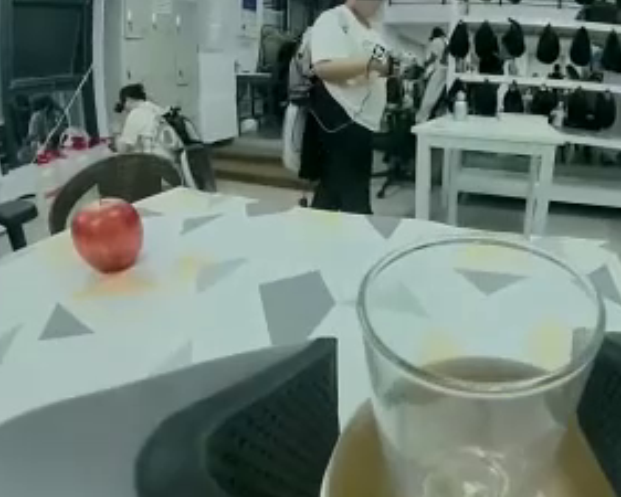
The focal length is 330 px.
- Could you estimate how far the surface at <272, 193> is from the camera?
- ~3.08 m.
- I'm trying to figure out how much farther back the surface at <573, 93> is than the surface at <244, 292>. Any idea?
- ~1.26 m.
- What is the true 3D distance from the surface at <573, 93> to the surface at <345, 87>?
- ~1.62 m.
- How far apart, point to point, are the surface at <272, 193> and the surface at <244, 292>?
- ~2.80 m.
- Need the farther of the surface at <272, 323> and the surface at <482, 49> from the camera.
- The surface at <482, 49>.
